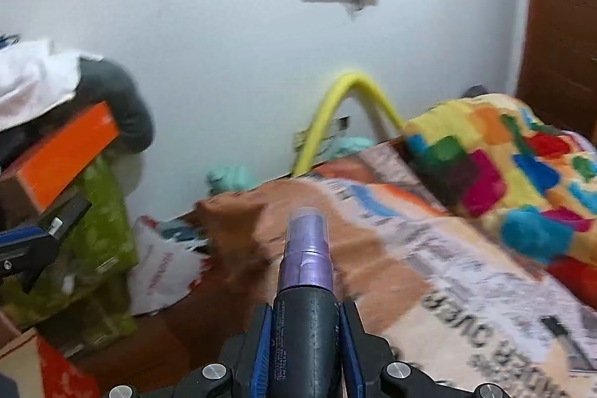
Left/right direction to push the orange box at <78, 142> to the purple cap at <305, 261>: right.
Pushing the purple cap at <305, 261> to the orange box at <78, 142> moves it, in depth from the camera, farther
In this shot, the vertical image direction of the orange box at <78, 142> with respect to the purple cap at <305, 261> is up.
